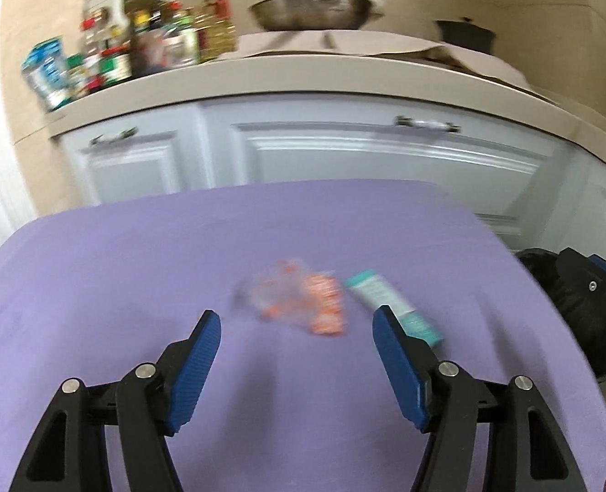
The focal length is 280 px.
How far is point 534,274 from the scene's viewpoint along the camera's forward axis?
0.375m

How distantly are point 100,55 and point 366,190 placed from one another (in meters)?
0.614

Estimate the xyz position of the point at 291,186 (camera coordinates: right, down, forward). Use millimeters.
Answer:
(-15, -79, 365)

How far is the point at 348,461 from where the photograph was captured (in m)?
0.117

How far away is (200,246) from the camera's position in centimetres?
26.6

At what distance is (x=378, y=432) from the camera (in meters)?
0.129

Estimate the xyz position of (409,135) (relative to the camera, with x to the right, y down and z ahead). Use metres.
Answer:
(0.187, -0.193, 0.438)

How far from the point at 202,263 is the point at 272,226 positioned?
0.273ft

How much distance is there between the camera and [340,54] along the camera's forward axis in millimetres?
380

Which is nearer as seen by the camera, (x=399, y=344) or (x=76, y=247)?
(x=399, y=344)

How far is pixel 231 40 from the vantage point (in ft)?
1.963

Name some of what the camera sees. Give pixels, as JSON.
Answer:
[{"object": "small white-and-teal tube", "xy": [393, 305]}]

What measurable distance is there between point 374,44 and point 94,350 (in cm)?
58.9

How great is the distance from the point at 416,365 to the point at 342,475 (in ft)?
0.299

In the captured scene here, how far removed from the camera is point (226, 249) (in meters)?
0.262

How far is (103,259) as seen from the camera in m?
0.250

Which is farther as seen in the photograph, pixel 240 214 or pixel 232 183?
pixel 232 183

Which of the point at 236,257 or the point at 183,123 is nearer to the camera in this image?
the point at 236,257
